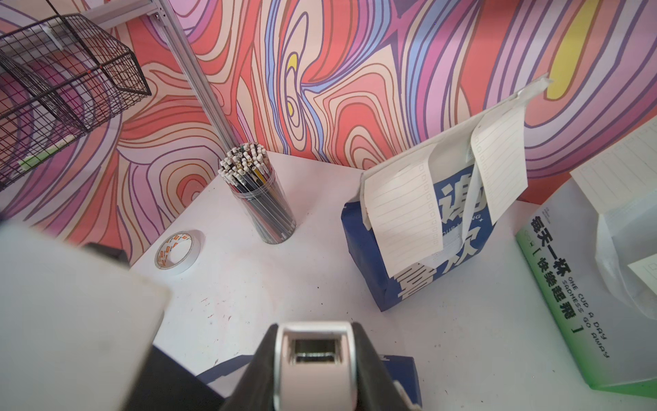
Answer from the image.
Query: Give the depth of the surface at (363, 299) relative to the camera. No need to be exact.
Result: Estimated at 15 inches.
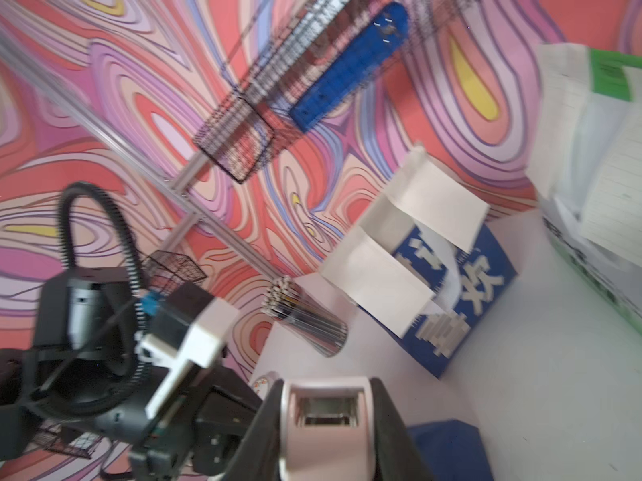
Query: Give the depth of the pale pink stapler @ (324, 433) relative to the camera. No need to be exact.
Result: Estimated at 3 inches.
